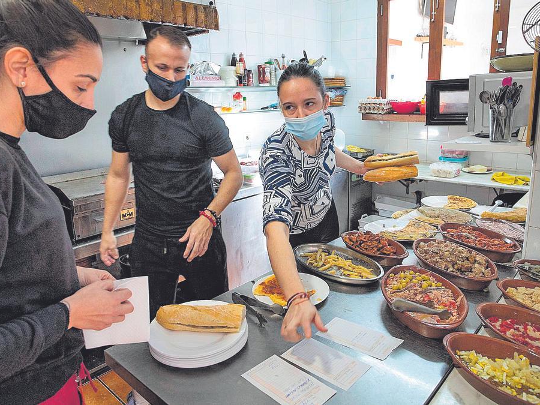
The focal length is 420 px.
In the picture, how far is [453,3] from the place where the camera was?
462 cm

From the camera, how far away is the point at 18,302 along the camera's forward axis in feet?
3.19

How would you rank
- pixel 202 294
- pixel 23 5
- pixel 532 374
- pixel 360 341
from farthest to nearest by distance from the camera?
pixel 202 294 > pixel 360 341 > pixel 532 374 > pixel 23 5

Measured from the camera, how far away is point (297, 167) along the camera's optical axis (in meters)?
2.05

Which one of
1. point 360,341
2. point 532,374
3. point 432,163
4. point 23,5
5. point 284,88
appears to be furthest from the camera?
point 432,163

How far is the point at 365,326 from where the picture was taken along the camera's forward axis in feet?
4.76

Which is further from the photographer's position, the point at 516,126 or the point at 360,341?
the point at 516,126

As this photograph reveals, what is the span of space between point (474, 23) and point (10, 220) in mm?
5080

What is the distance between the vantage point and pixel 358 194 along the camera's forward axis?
511 cm

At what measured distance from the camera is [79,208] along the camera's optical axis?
2.59 meters

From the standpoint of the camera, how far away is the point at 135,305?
46.2 inches

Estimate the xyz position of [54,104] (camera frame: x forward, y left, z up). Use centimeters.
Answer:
(100, 52, 24)

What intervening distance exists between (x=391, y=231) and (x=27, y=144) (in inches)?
96.0

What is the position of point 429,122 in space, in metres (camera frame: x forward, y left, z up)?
(4.06, -1.56, 0.78)

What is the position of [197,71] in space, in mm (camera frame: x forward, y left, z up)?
(3750, 656, 1176)

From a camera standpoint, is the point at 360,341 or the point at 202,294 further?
the point at 202,294

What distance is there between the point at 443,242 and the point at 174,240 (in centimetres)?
135

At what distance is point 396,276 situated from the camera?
166 centimetres

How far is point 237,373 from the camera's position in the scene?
123cm

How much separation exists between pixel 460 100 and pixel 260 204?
2.09 meters

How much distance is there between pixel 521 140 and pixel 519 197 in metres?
2.01

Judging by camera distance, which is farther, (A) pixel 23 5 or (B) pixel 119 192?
(B) pixel 119 192

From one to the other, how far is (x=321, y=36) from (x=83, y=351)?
450cm
